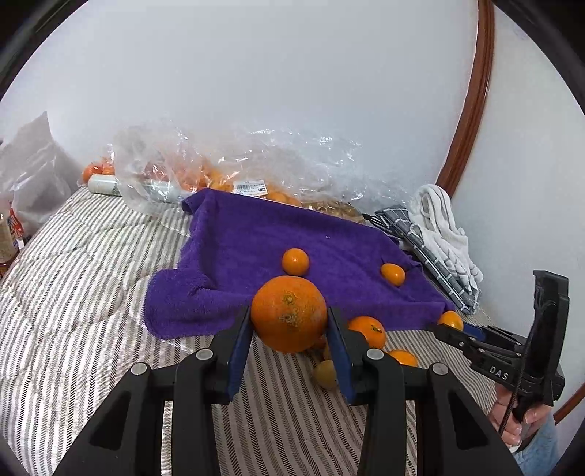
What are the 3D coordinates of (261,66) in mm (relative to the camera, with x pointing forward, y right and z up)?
(330, -56, 374)

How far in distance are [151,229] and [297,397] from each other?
0.247 m

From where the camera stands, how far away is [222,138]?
1.275ft

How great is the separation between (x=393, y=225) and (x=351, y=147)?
200 mm

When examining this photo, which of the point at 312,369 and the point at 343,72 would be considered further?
the point at 343,72

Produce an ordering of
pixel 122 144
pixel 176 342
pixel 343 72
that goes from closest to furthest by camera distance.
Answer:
pixel 176 342, pixel 122 144, pixel 343 72

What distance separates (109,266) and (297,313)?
0.199m

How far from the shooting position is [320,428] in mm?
124

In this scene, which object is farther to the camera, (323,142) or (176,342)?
(323,142)

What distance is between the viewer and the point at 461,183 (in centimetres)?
58.2

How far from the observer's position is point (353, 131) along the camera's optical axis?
0.469 meters

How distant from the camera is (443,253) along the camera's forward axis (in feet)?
1.307

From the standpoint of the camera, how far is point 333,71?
1.208ft

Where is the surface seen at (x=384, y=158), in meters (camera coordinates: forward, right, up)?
(0.536, 0.259, 0.260)

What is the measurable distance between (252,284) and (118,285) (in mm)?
135

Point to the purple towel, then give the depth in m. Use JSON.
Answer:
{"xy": [256, 242], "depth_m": 0.291}

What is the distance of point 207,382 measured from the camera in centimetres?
6.4

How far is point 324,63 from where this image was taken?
35.2cm
